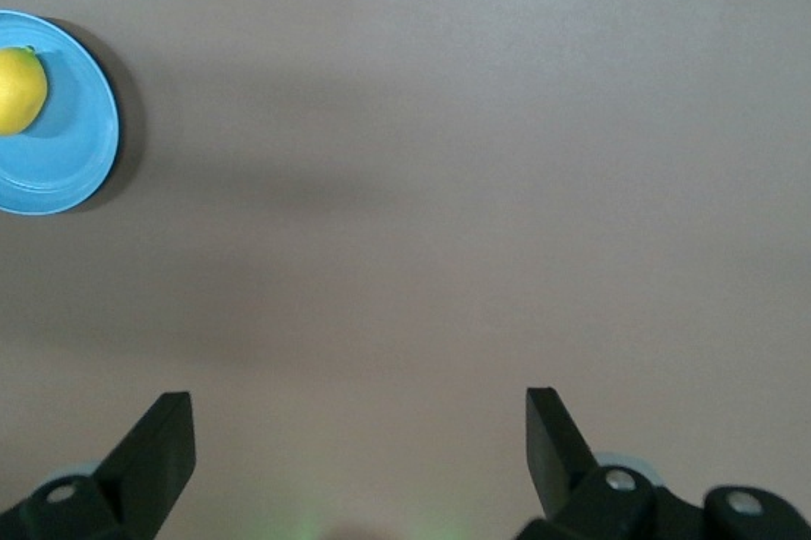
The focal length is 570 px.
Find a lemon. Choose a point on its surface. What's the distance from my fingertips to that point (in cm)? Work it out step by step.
Where the fingertips would meet: at (361, 397), depth ≈ 16.4 cm
Lemon: at (3, 90), depth ≈ 49.9 cm
Forward = object depth - fingertip depth = 49.9 - 16.4 = 33.5 cm
Right of the fingertips ≈ -34.1 cm
Down from the fingertips ≈ -15.0 cm
Distance = √(forward² + right² + down²) = √(33.5² + (-34.1)² + (-15.0)²) = 50.1 cm
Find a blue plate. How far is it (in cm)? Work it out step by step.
Pixel: (41, 170)
Edges: (22, 13), (22, 214)
Size in pixels = 214 - 13 = 201 px
Physical size ≈ 19.6 cm
Depth = focal length · physical size / size in pixels = 570 · 19.6 / 201 = 55.6 cm
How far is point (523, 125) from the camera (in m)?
0.549
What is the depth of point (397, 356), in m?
0.618
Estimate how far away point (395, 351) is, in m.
0.616
